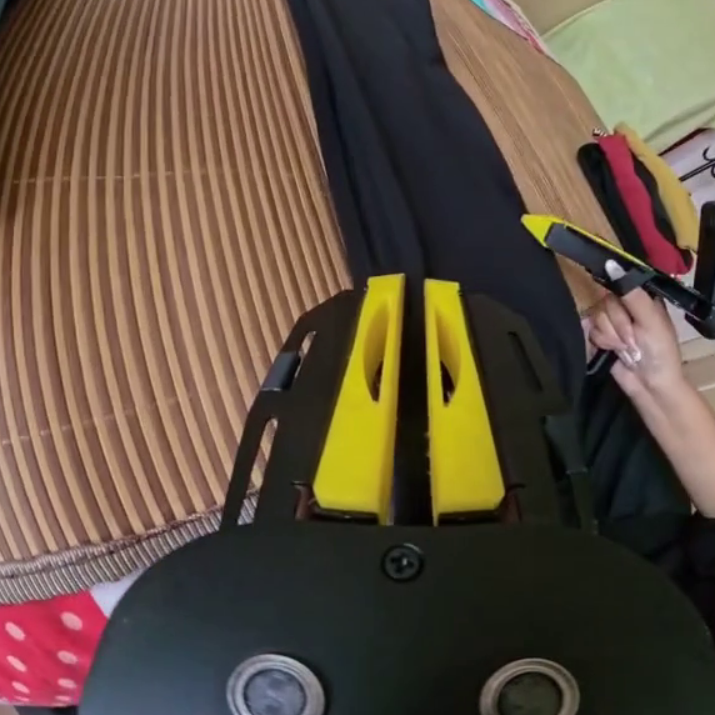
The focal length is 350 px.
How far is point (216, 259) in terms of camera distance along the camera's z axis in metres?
0.17

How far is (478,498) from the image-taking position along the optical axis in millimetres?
66

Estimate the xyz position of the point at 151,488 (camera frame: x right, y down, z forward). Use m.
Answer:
(-0.086, 0.056, 0.133)

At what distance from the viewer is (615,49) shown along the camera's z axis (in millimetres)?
1180

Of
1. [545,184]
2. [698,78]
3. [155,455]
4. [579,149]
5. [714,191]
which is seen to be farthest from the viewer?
[714,191]

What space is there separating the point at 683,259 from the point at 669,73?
177.4 cm

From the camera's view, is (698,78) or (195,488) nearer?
(195,488)

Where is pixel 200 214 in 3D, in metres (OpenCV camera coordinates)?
(-0.087, -0.072, 0.171)

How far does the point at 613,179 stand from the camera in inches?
22.39

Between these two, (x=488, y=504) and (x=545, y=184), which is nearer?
(x=488, y=504)

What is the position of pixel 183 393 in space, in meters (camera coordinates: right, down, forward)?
(-0.078, 0.018, 0.151)

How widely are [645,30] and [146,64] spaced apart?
8.751 feet

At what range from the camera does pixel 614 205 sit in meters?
0.58

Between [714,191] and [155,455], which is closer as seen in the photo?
[155,455]

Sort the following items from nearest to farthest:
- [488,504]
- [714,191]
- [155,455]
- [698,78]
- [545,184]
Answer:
[488,504] < [155,455] < [545,184] < [698,78] < [714,191]

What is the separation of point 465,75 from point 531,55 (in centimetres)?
68.2

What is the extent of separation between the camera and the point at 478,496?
2.60 inches

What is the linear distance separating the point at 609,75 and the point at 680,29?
0.64 metres

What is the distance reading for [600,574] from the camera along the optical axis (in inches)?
1.76

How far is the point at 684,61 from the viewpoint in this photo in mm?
934

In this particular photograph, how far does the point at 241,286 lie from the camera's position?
0.584 feet

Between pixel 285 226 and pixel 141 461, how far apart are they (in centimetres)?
14.2

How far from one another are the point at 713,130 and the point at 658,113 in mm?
581
